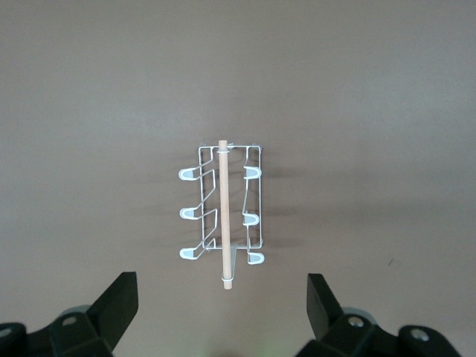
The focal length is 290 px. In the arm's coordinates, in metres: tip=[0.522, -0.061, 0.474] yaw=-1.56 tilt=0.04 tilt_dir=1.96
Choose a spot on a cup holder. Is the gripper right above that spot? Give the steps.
Cup holder: at (225, 216)
Where the gripper would land: (243, 187)
Gap right in the image ≈ -0.025 m
Gap up in the image ≈ -0.024 m
Image right, in the arm's axes = (cos(yaw), sin(yaw)) = (cos(-1.56), sin(-1.56)) = (0.011, -1.000)
Image up, in the arm's axes = (-sin(yaw), cos(yaw)) = (1.000, 0.011)
Move = gap right × image right + gap up × image up = -0.025 × (0.011, -1.000) + (-0.024) × (1.000, 0.011) = (-0.024, 0.025) m
New position = tip + move = (0.522, -0.061) + (-0.024, 0.025) = (0.498, -0.036) m
Distance to move = √((-0.024)² + 0.025²) = 0.035 m
Lined up (within 0.02 m)? 0.035 ≥ 0.02, so no
